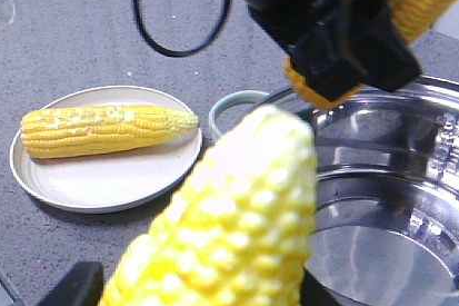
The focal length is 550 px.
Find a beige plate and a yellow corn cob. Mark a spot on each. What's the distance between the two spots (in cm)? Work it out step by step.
Beige plate: pixel (113, 181), depth ≈ 54.3 cm
Yellow corn cob: pixel (53, 132), depth ≈ 54.6 cm
Difference across the image ≈ 7.7 cm
Depth difference = 54.6 − 54.3 = 0.3 cm
Distance = √(difference across the image² + depth difference²) = √(7.7² + 0.3²) = 7.7 cm
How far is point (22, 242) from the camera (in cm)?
49.7
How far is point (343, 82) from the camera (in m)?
0.272
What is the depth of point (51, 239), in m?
0.496
